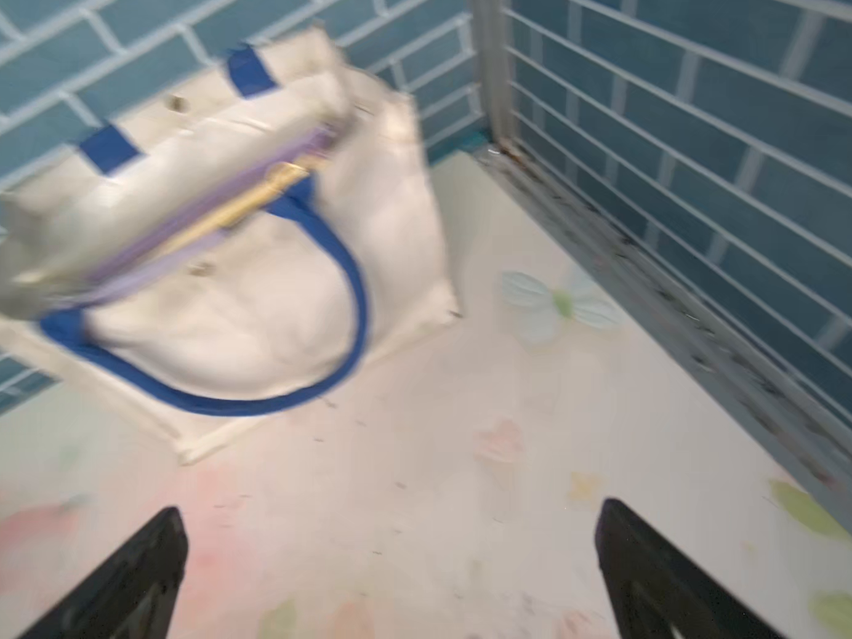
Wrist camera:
Q: How much more must the gripper move forward for its fingers to be level with the canvas bag located at <241, 327>? A rough figure will do.
A: 18 cm
Q: Determine the left-right offset of the canvas bag located at <241, 327> from the fingertips. A rough figure will do.
A: left 10 cm
